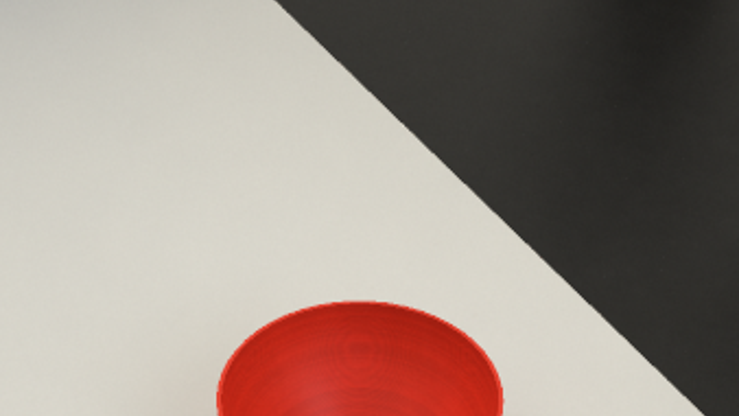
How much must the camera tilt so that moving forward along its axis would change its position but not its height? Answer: 36 degrees
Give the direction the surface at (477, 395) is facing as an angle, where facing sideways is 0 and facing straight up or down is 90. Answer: 21 degrees
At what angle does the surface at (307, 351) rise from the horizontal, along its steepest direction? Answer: 66 degrees
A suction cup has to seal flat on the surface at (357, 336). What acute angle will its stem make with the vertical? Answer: 70 degrees
